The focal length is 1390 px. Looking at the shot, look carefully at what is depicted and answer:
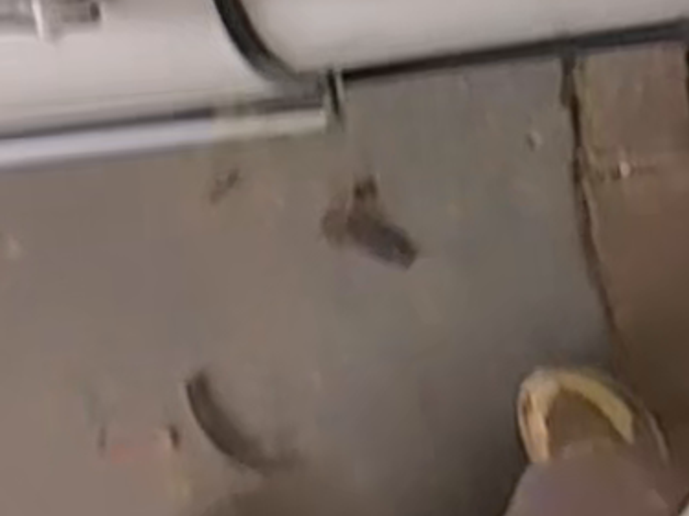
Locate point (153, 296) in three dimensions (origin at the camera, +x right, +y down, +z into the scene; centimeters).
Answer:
(-17.1, 3.4, 125.9)

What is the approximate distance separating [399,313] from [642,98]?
29.2 centimetres

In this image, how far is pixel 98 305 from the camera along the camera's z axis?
4.153 ft

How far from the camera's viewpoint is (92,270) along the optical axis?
1.263 metres

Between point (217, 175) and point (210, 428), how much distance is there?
8.89 inches

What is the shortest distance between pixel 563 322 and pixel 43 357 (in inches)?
18.38

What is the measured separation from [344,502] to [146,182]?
33.6 cm

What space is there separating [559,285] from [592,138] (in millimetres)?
136

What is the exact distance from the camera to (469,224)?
1.249 metres

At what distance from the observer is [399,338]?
125.7cm

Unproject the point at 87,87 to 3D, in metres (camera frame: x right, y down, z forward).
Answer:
(-0.194, -0.129, 1.052)

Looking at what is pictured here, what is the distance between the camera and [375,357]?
1.257 m

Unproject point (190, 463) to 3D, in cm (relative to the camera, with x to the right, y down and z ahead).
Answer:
(-13.6, 18.2, 125.3)

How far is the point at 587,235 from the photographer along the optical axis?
124.6 cm

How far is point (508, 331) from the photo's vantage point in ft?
4.112

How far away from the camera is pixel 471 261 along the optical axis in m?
1.252

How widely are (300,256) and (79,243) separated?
0.198 m

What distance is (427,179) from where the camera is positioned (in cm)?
124.7
